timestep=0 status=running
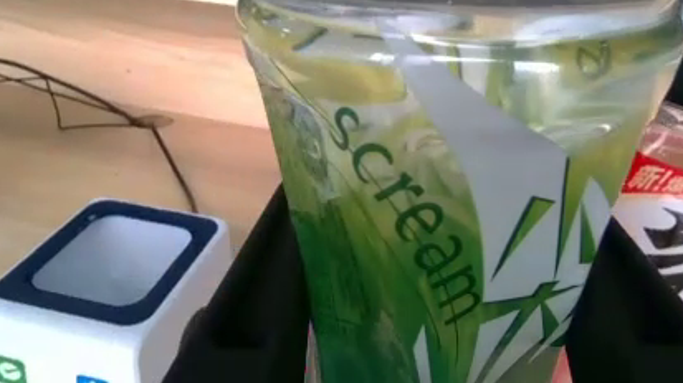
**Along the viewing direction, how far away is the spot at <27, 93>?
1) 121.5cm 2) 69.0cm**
2

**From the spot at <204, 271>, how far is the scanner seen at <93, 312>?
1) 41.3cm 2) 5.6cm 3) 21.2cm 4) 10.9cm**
2

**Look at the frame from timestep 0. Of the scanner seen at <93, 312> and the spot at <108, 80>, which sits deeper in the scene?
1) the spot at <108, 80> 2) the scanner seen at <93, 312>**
1

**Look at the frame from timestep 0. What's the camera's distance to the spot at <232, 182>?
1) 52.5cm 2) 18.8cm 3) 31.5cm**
1

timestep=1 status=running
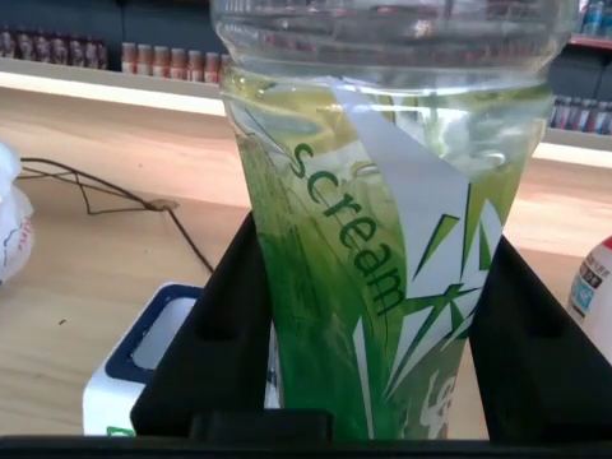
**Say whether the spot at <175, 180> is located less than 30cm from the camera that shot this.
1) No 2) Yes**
1

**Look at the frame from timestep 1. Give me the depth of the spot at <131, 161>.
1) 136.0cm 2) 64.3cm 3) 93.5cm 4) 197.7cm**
2

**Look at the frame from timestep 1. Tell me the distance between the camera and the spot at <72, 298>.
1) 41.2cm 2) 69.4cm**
1

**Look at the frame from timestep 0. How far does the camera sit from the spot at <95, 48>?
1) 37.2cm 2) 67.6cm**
2

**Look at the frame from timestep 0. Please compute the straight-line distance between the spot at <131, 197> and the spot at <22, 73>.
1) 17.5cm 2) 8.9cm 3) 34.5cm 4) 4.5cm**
3

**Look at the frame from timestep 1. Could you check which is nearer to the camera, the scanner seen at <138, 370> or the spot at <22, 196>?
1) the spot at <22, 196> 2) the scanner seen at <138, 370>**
2

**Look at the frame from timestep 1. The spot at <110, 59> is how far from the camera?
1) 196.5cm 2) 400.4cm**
1

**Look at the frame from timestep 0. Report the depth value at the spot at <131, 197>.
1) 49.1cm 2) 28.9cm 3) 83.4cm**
1

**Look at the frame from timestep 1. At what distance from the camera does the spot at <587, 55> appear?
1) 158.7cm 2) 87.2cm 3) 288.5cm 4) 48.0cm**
1

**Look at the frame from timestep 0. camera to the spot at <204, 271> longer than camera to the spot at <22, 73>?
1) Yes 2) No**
2

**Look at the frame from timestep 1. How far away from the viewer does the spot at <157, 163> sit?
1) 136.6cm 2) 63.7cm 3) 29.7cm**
2

